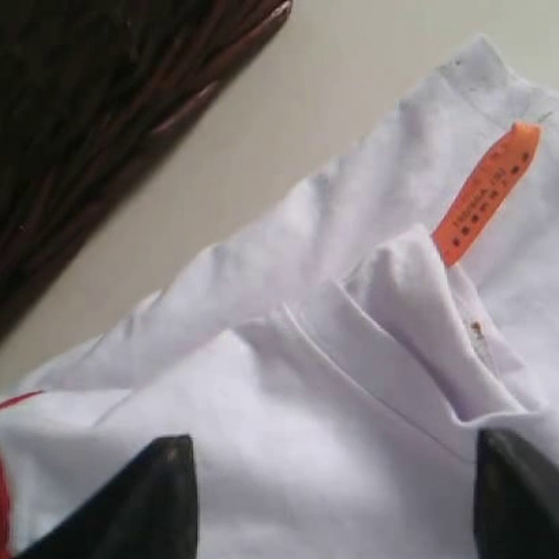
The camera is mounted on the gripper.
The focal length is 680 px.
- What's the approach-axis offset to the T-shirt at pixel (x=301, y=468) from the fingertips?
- about 2.7 in
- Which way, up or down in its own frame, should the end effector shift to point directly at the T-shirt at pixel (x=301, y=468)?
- down
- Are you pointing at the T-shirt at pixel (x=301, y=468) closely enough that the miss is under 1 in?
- nope
